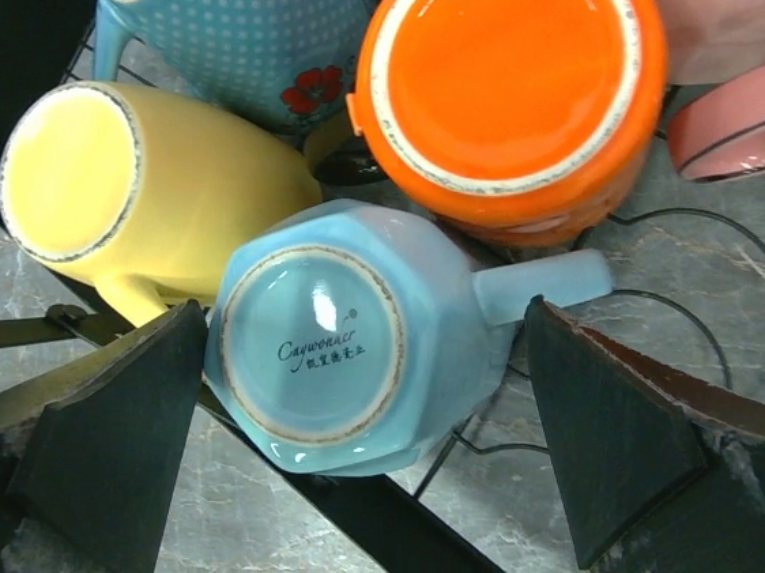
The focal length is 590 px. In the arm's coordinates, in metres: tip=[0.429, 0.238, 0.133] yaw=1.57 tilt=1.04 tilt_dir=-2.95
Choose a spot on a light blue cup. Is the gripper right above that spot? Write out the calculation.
Light blue cup: pixel (364, 320)
Going straight down, the gripper lands at: (365, 314)
Offset right in the image: about 0.007 m
Offset up in the image: about -0.001 m
Image right, in the arm's axes = (cos(yaw), sin(yaw)) = (cos(1.57), sin(1.57)) = (0.001, 1.000)
Image up, in the arm's axes = (-sin(yaw), cos(yaw)) = (-1.000, 0.001)
Move = offset right * image right + offset up * image up = 0.007 * (0.001, 1.000) + (-0.001) * (-1.000, 0.001) = (0.001, 0.007) m
Target = tip + move = (0.429, 0.238) + (0.001, 0.007) = (0.430, 0.245) m
Length of the move = sqrt(0.001^2 + 0.007^2) = 0.007 m
Lined up (within 0.02 m)? 0.007 < 0.02, so yes
